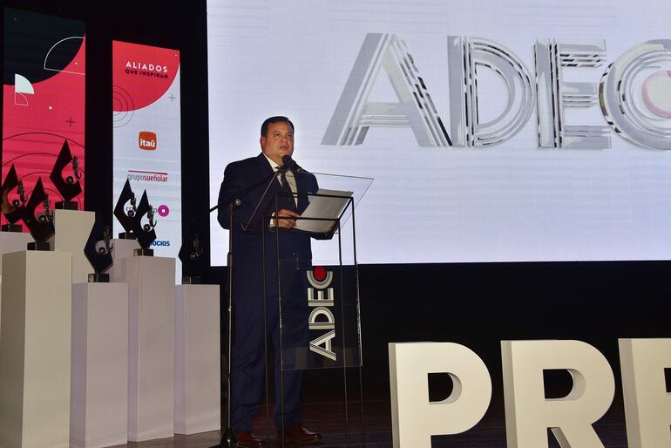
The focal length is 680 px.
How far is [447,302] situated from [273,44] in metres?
2.22

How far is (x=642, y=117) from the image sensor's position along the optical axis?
495cm

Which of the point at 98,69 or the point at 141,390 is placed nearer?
the point at 141,390

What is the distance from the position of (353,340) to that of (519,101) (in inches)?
109

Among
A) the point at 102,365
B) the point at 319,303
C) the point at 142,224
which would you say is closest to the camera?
the point at 319,303

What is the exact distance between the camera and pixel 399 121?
15.5 feet

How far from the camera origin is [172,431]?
3744mm

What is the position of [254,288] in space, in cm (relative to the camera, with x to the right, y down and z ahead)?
(-40, 33, 340)

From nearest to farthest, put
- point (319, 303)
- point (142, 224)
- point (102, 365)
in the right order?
point (319, 303) → point (102, 365) → point (142, 224)

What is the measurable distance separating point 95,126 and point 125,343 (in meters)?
1.69

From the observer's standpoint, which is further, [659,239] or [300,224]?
[659,239]

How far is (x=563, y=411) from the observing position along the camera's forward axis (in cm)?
232

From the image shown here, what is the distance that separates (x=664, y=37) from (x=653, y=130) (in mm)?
720

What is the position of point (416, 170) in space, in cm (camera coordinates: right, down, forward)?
(57, -37, 471)

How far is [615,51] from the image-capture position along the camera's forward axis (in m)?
4.96

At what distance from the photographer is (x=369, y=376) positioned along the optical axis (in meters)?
4.87

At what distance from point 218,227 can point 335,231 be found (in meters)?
1.79

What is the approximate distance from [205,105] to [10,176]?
54.6 inches

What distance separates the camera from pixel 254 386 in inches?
132

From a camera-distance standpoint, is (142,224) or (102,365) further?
(142,224)

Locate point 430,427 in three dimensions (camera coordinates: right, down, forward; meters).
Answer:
(0.32, 0.68, 2.26)

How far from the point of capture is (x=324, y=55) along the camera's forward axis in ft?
15.5

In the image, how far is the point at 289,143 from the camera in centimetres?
363
